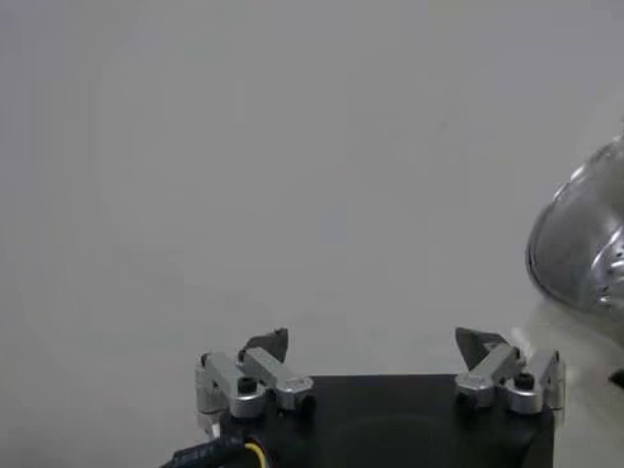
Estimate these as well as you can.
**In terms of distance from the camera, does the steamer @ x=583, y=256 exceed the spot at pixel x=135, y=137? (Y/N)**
N

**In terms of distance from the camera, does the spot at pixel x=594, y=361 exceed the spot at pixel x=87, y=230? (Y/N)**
N

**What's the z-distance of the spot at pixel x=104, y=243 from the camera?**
61.0 centimetres

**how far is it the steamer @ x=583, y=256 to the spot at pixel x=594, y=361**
16.4 centimetres

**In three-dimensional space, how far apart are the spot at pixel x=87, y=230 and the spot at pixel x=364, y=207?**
38.6 centimetres

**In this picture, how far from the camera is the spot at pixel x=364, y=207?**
56.7 centimetres

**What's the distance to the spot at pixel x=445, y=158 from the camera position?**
54.4 centimetres

